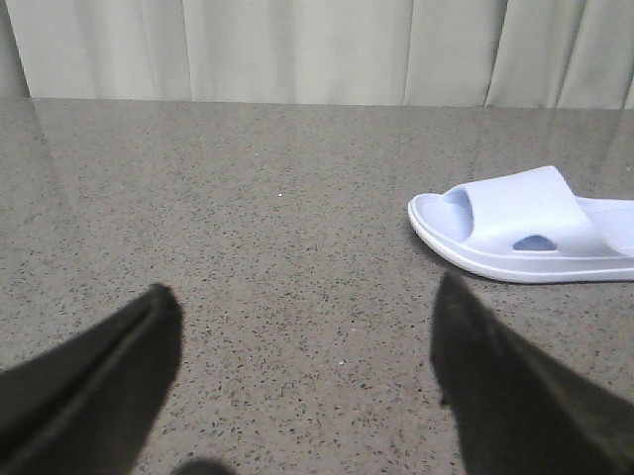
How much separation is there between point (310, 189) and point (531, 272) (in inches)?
8.98

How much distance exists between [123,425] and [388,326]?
0.881 feet

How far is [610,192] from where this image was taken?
497mm

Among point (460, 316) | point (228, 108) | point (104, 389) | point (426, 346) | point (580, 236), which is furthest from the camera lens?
point (228, 108)

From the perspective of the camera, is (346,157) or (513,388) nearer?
(513,388)

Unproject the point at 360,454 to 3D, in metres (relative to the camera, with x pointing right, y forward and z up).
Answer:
(0.022, 0.257, -0.126)

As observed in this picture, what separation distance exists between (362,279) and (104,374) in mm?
309

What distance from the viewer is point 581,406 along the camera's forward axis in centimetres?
7.1

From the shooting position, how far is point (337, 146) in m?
0.60

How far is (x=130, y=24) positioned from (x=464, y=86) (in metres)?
0.48

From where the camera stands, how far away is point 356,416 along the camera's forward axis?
0.28m

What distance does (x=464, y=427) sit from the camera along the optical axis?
9.5 cm

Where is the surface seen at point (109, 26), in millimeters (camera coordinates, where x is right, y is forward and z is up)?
(-290, 680, 263)

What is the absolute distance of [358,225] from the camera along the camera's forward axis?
44.6 centimetres

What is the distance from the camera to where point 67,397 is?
7.1 cm

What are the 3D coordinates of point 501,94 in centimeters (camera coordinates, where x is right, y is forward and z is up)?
(26.4, 70.1, 17.4)

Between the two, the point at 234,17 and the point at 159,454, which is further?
the point at 234,17

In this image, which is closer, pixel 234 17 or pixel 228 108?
pixel 234 17

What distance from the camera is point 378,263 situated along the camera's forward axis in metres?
0.40

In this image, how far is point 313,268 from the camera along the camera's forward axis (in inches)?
15.39

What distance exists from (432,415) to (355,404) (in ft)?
0.14

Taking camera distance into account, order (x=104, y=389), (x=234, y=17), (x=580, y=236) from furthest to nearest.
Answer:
(x=234, y=17)
(x=580, y=236)
(x=104, y=389)

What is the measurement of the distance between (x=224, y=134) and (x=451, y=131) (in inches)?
11.70
